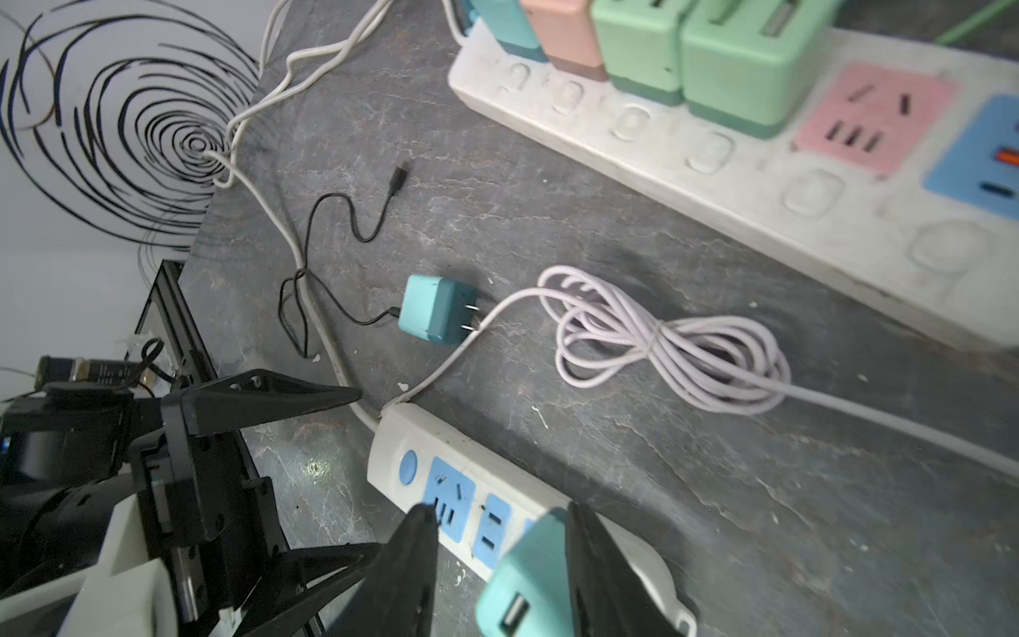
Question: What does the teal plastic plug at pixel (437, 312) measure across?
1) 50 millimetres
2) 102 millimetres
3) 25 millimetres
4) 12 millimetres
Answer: 1) 50 millimetres

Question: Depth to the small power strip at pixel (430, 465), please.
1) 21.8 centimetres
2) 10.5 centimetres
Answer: 1) 21.8 centimetres

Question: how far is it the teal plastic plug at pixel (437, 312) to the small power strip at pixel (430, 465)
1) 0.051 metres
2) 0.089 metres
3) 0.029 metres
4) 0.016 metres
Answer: 2) 0.089 metres

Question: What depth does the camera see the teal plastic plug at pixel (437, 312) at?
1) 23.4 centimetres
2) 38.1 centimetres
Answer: 1) 23.4 centimetres

